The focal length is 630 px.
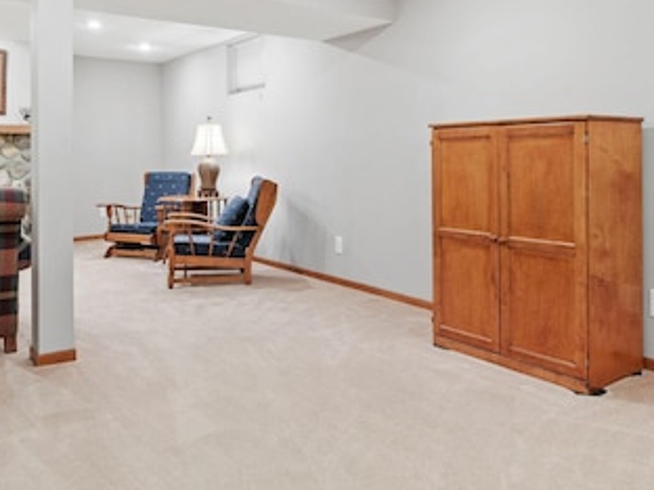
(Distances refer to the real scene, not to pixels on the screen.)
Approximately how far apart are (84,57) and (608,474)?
24.8 ft

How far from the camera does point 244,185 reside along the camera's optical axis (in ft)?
22.1

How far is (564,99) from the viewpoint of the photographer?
362 cm

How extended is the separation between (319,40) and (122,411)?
3686mm

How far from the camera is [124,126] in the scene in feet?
26.9

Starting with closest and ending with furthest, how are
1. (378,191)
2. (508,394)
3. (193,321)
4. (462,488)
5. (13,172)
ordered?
(462,488) → (508,394) → (193,321) → (378,191) → (13,172)

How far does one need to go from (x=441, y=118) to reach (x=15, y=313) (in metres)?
2.98

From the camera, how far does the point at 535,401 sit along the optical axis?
2.94m

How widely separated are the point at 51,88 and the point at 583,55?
9.62 feet

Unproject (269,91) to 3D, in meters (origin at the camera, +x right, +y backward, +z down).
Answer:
(-0.59, -6.18, -1.56)

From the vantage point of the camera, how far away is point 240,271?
18.3ft

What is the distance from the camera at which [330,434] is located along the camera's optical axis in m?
2.56

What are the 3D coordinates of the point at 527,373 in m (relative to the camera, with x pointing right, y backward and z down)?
(0.99, -3.27, 0.62)

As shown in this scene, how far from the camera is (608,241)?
3.09 metres

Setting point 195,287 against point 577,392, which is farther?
point 195,287

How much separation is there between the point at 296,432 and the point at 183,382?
787 mm

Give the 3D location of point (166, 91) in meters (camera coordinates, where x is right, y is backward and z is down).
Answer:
(-2.18, -8.25, -2.10)

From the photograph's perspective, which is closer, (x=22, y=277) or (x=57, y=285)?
(x=57, y=285)

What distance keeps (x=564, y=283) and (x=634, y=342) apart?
0.54 m

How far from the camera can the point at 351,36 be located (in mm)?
5069

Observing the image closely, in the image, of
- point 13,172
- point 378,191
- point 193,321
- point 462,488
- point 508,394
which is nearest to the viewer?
point 462,488

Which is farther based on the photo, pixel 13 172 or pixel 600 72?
pixel 13 172

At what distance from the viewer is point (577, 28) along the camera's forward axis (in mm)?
3496
